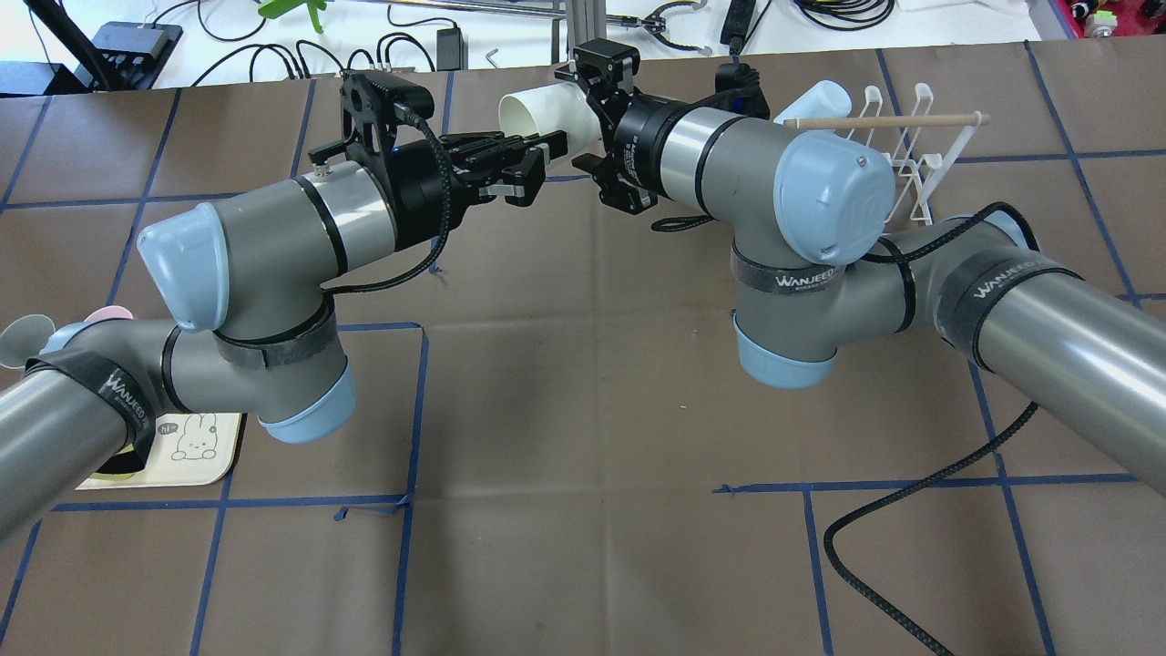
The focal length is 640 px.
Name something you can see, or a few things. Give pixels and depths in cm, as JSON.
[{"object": "black power adapter", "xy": [452, 45], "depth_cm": 121.7}]
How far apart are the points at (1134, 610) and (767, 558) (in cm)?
40.0
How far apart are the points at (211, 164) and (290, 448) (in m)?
0.525
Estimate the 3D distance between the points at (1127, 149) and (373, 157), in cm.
108.8
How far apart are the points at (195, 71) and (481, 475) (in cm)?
100.5
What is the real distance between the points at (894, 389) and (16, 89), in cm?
156.3
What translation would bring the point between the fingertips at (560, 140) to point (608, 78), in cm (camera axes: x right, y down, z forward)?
4.1, -3.3, -5.8
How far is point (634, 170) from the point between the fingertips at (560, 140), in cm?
10.4
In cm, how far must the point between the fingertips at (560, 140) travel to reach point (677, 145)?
15.2
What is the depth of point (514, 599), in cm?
74.1
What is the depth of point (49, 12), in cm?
111.5
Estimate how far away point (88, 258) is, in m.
0.985
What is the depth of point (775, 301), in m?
0.445
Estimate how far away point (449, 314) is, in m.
0.899
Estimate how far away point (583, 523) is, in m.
0.773
